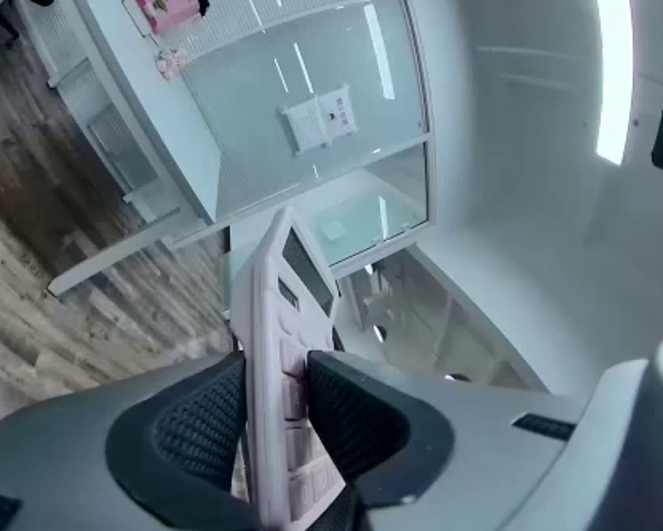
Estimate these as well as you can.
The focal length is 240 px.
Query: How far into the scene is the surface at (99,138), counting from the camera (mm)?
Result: It's about 968 millimeters away.
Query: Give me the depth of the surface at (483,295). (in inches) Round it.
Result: Depth: 92 inches.
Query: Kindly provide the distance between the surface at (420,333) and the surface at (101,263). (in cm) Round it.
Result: Somewhere around 607 centimeters.
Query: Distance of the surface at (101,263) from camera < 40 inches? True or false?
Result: True
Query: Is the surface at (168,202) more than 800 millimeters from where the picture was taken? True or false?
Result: True
